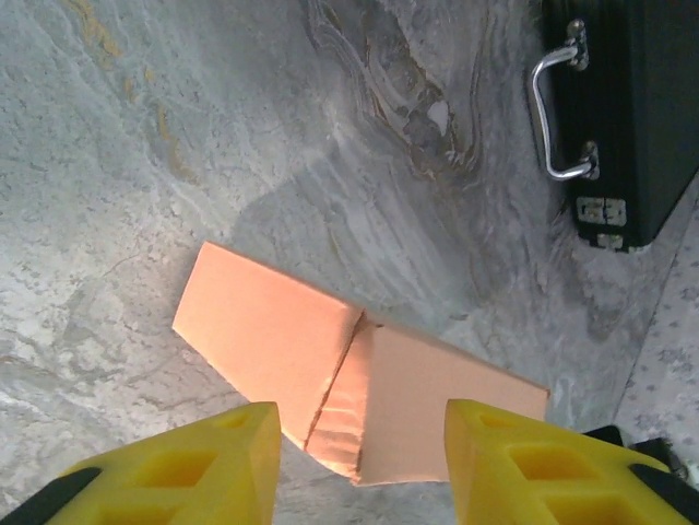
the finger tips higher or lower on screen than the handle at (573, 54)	lower
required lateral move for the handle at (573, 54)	right
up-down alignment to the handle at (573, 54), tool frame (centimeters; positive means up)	7.6
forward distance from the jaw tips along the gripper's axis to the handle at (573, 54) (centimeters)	27.6
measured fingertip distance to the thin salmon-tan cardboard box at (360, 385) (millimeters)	27
